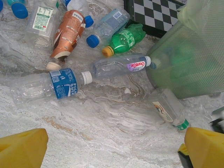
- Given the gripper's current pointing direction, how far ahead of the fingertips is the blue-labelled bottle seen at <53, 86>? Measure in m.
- 0.178m more.
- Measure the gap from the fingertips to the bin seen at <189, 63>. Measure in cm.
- Approximately 31.8cm.
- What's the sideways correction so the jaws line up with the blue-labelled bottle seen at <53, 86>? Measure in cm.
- 12.6cm to the left to line up with the blue-labelled bottle seen at <53, 86>.
